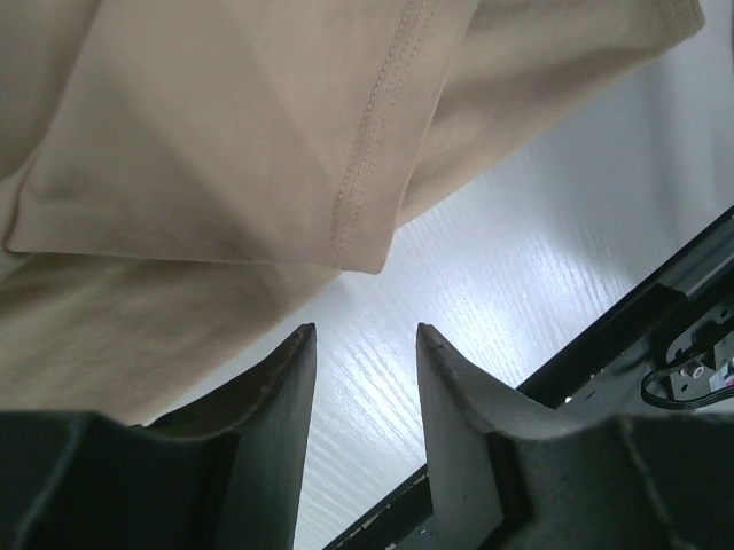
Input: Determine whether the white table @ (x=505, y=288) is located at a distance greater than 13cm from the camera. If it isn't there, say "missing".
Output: Yes.
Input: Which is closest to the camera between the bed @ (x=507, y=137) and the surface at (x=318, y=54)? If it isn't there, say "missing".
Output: missing
